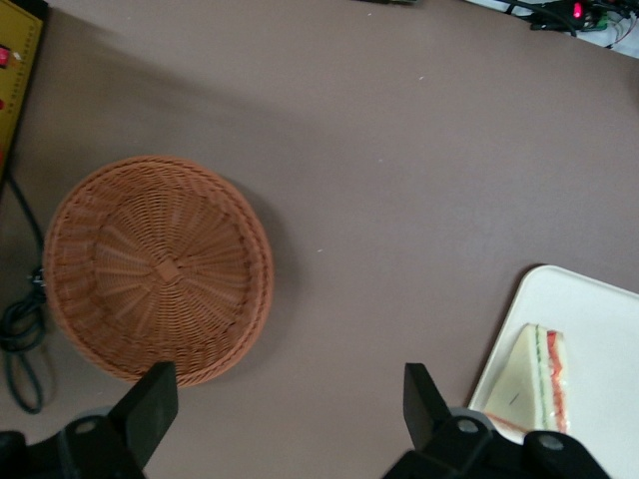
Depth reading at the basket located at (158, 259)?
20.3 in
Is the basket to your left, gripper-wise? (yes/no)
yes
